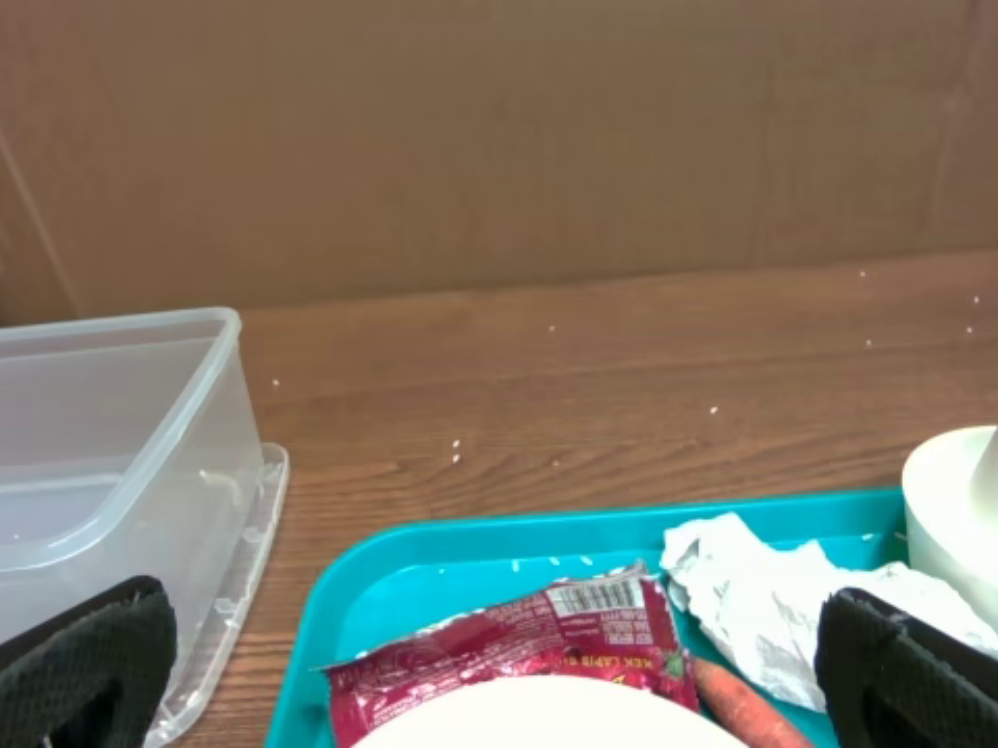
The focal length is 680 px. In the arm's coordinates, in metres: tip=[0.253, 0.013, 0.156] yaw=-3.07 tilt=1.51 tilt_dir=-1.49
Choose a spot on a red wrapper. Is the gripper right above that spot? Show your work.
Red wrapper: pixel (518, 636)
Spot straight below the gripper: below the image
Error right in the image ≈ -0.003 m
Error up in the image ≈ 0.107 m
Image right, in the arm's axes = (cos(yaw), sin(yaw)) = (cos(-3.07), sin(-3.07)) = (-0.997, -0.072)
Image up, in the arm's axes = (-sin(yaw), cos(yaw)) = (0.072, -0.997)
Move = error right × image right + error up × image up = -0.003 × (-0.997, -0.072) + 0.107 × (0.072, -0.997) = (0.011, -0.106) m
Goal = tip + move = (0.253, 0.013) + (0.011, -0.106) = (0.264, -0.093) m
Distance to move = √(0.011² + (-0.106)²) = 0.107 m
Lined up (within 0.02 m)? 0.107 ≥ 0.02, so no
